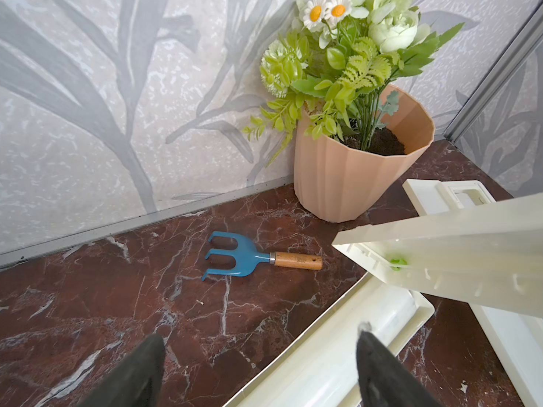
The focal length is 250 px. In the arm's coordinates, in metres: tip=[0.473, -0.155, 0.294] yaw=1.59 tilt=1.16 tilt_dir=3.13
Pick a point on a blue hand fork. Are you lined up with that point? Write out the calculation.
Blue hand fork: pixel (248, 257)
Going straight down, the gripper lands at: (240, 395)
Error right in the image ~ 0.005 m
Error up in the image ~ 0.173 m
Image right, in the arm's axes = (cos(yaw), sin(yaw)) = (cos(1.59), sin(1.59)) = (-0.019, 1.000)
Image up, in the arm's axes = (-sin(yaw), cos(yaw)) = (-1.000, -0.019)
Move = error right * image right + error up * image up = 0.005 * (-0.019, 1.000) + 0.173 * (-1.000, -0.019) = (-0.173, 0.002) m
New position = tip + move = (0.473, -0.155) + (-0.173, 0.002) = (0.300, -0.153) m
Distance to move = sqrt((-0.173)**2 + 0.002**2) = 0.173 m
Lined up (within 0.02 m)? 0.173 >= 0.02, so no
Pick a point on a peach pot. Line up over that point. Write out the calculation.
Peach pot: pixel (344, 177)
Going straight down, the gripper lands at: (240, 395)
Error right in the image ~ 0.138 m
Error up in the image ~ 0.239 m
Image right, in the arm's axes = (cos(yaw), sin(yaw)) = (cos(1.59), sin(1.59)) = (-0.019, 1.000)
Image up, in the arm's axes = (-sin(yaw), cos(yaw)) = (-1.000, -0.019)
Move = error right * image right + error up * image up = 0.138 * (-0.019, 1.000) + 0.239 * (-1.000, -0.019) = (-0.242, 0.133) m
New position = tip + move = (0.473, -0.155) + (-0.242, 0.133) = (0.231, -0.022) m
Distance to move = sqrt((-0.242)**2 + 0.133**2) = 0.276 m
Lined up before moving (within 0.02 m)? 0.276 >= 0.02, so no
